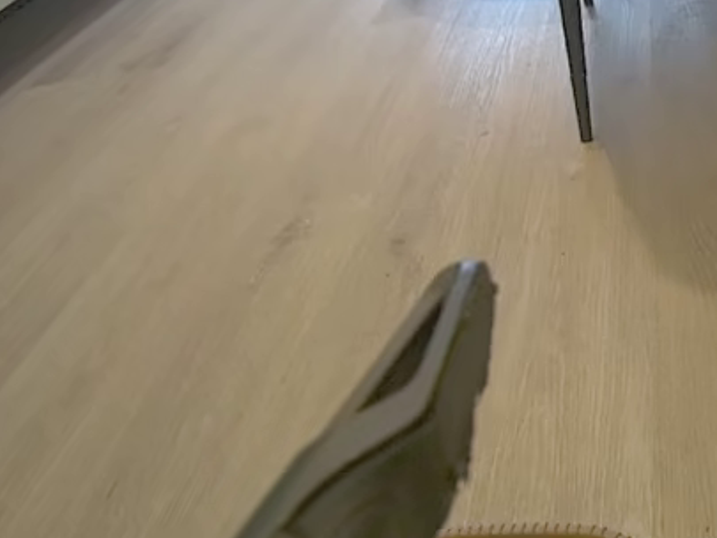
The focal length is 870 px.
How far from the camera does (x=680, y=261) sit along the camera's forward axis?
848mm

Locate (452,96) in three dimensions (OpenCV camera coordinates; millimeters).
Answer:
(134, -261, 1335)

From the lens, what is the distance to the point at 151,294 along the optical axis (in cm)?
120.1

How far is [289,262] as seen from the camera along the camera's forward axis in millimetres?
1137

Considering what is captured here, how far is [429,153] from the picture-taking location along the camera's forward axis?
1.225 meters

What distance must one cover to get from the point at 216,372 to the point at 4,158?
0.926 meters

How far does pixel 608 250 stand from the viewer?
911 millimetres

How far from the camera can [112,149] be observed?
1.635 metres

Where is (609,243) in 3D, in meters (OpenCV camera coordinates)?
(0.262, -0.023, 0.919)

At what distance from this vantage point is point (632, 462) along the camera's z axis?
69.3 cm

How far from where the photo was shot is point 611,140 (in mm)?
1077

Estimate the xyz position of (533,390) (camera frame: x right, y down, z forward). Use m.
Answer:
(0.155, 0.111, 0.804)

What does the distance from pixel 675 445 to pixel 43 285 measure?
91.0cm

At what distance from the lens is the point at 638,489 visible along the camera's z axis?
67.4 centimetres
